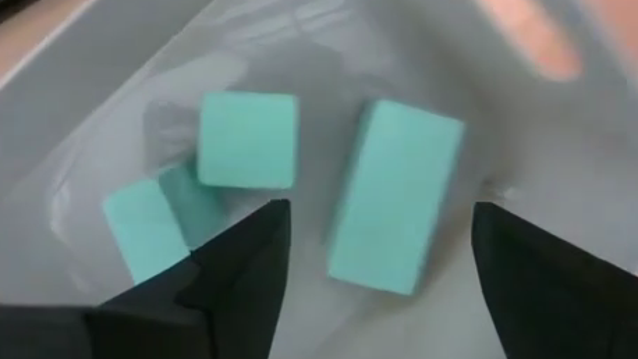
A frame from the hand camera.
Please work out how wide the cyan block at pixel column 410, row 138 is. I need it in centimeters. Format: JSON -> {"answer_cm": 2.8}
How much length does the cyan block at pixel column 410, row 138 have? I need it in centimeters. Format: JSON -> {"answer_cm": 5.3}
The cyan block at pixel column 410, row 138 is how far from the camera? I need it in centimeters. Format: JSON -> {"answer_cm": 12.6}
